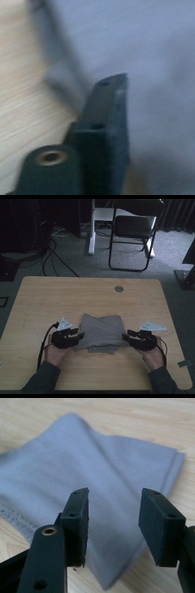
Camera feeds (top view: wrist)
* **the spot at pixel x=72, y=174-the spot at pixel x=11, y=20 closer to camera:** the spot at pixel x=72, y=174
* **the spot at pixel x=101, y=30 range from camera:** 0.189 metres
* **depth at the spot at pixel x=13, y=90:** 0.188 metres
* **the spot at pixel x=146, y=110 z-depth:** 0.167 metres
